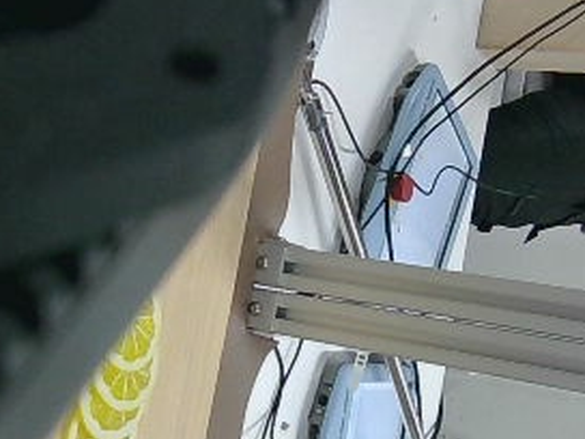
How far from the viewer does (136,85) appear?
0.227 ft

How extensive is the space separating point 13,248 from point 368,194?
983mm

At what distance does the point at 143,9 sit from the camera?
0.234 ft

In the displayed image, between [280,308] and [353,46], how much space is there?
0.418 m

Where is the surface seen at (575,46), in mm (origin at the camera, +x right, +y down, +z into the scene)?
(357, -217, 1269)

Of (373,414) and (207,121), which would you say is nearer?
(207,121)

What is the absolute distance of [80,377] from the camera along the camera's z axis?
0.264 feet

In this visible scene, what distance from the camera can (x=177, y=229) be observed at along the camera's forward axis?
83mm

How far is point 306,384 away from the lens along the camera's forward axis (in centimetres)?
101.1

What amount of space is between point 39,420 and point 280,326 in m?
0.611

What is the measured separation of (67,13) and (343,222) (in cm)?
91.1

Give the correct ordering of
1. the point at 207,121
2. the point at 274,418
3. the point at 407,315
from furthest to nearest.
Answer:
the point at 274,418 > the point at 407,315 > the point at 207,121

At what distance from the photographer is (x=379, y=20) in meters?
1.070

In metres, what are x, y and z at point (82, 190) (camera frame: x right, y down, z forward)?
(-0.014, -0.002, 0.067)

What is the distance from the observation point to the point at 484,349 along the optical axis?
0.611 meters

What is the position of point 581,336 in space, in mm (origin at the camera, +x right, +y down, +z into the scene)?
(172, 70, 584)

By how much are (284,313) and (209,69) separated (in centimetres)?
61.9

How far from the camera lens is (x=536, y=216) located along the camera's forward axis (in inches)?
61.69

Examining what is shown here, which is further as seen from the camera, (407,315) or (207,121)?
(407,315)

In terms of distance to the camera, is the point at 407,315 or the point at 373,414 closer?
the point at 407,315

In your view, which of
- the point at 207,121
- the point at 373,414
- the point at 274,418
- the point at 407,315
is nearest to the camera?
the point at 207,121

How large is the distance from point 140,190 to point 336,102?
3.071 ft

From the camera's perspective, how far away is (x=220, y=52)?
0.236 feet
